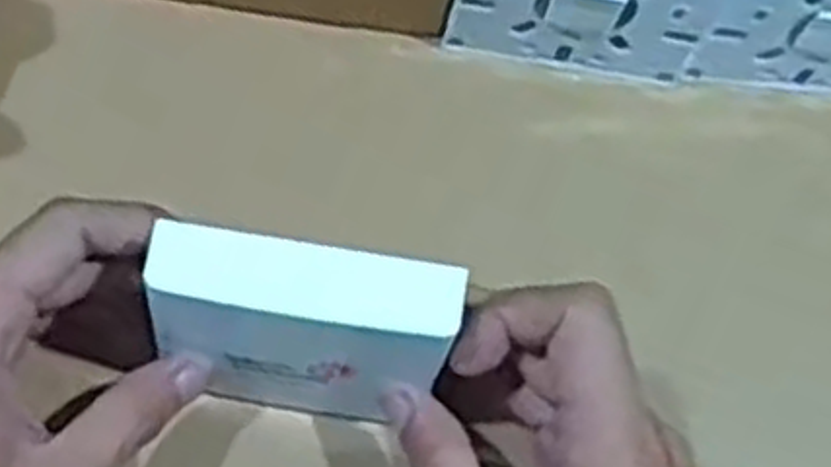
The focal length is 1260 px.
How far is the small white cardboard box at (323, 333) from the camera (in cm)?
36.6
